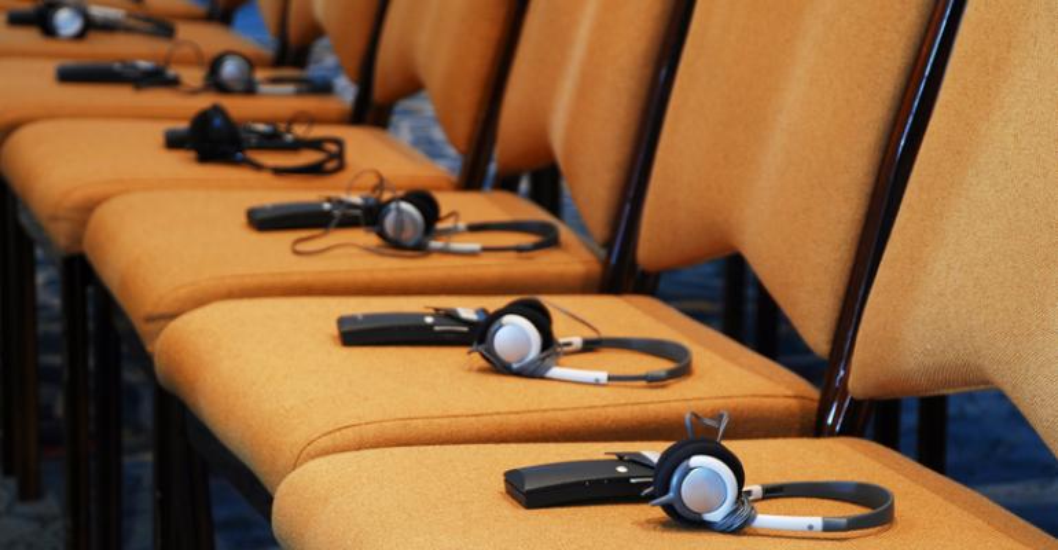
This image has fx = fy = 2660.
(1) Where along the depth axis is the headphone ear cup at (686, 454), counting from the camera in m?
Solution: approximately 1.7 m
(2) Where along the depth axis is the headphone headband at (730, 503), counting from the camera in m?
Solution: approximately 1.7 m
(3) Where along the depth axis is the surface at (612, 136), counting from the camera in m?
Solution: approximately 2.5 m
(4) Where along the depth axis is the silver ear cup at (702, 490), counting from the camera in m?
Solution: approximately 1.7 m
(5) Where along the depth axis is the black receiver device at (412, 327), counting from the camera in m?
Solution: approximately 2.2 m
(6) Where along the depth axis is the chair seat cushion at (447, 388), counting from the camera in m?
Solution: approximately 2.0 m
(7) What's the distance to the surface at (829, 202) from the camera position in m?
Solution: approximately 2.1 m
